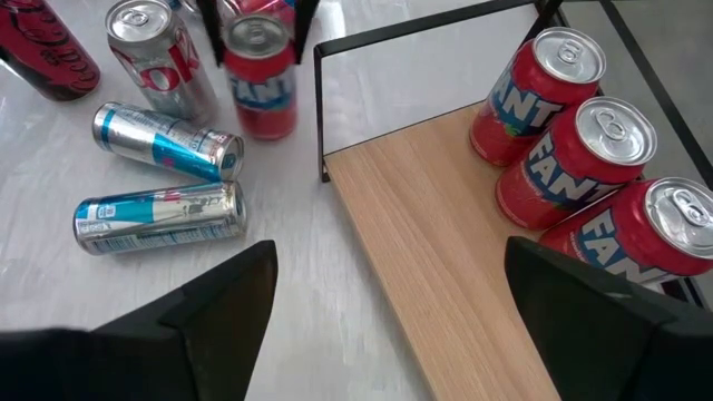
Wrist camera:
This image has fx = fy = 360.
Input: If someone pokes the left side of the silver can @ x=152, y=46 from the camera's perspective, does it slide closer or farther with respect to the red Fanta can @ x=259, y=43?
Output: closer
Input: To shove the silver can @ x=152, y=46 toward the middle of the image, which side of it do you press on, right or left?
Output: left
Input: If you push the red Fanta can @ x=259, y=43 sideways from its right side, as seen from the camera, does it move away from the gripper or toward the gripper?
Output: away from the gripper
